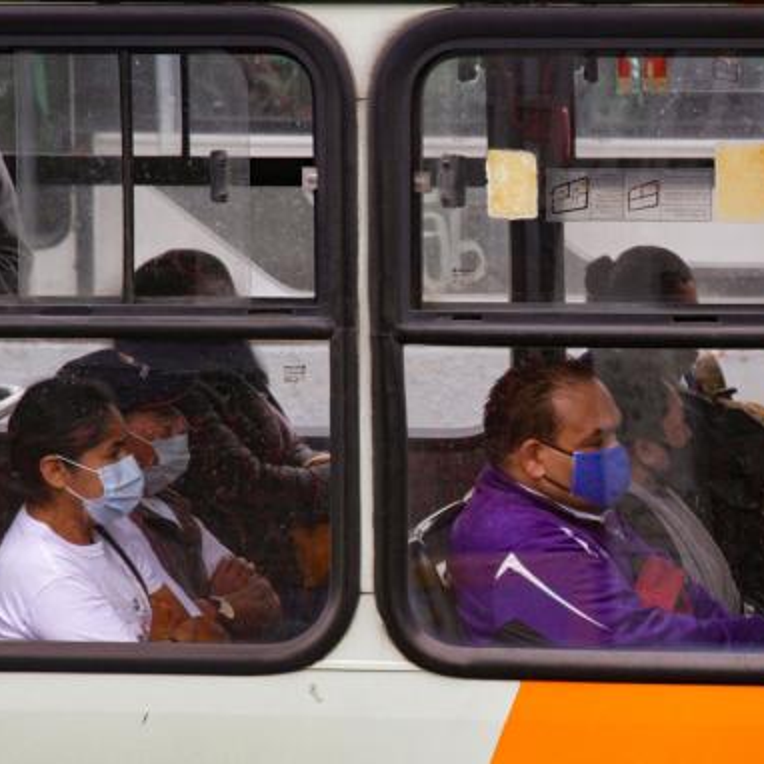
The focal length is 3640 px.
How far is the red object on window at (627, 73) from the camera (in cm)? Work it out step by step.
Edges: (625, 56), (626, 94)
Actual size ≈ 6.2 cm
Apparent size = sqrt((626 - 625)^2 + (94 - 56)^2) = 38 px
Depth = focal length * actual size / apparent size = 3640 * 6.2 / 38 = 593.9 cm
